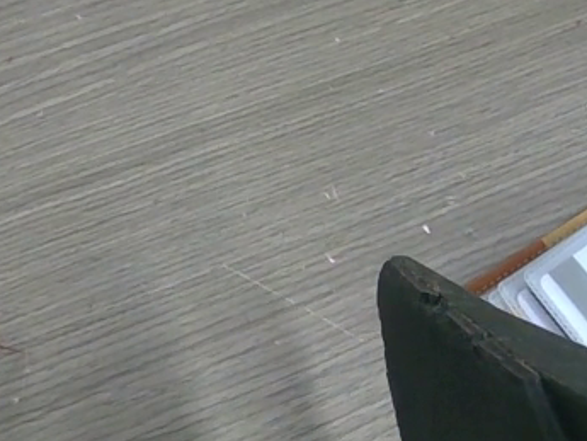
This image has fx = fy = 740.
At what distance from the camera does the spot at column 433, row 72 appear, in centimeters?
27.6 cm.
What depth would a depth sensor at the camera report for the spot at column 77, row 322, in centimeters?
22.4 cm.
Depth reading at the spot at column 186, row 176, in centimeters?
24.7 cm.
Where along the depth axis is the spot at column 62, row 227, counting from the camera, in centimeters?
23.3 cm.
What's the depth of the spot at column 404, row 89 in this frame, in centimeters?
27.2 cm.
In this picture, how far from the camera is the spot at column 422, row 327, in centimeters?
12.5 cm.
